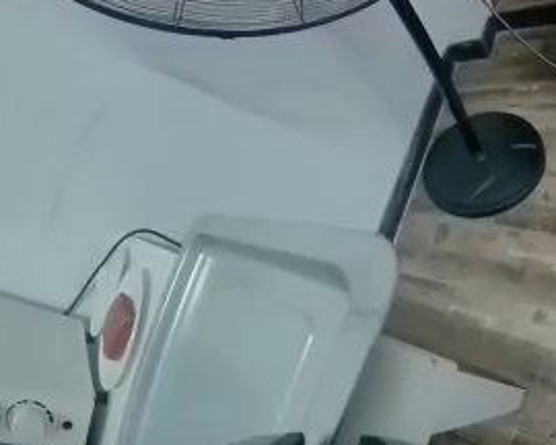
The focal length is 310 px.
[request] For this photo, is the point at (377, 77) or the point at (91, 225) closer to the camera?
(1) the point at (91, 225) (2) the point at (377, 77)
[reply] 1
[request] What is the true 3D distance from the point at (421, 40) to the point at (103, 215)?
(1) 255.0 cm (2) 109.6 cm (3) 167.2 cm (4) 71.9 cm
[reply] 4
[request] I'm wondering how far the point at (91, 225) is from the point at (377, 77).
(1) 26.6 cm (2) 84.7 cm (3) 47.5 cm
[reply] 2
[request] The point at (406, 97) — depth?
(1) 98.6 cm (2) 44.9 cm (3) 66.6 cm
[reply] 1
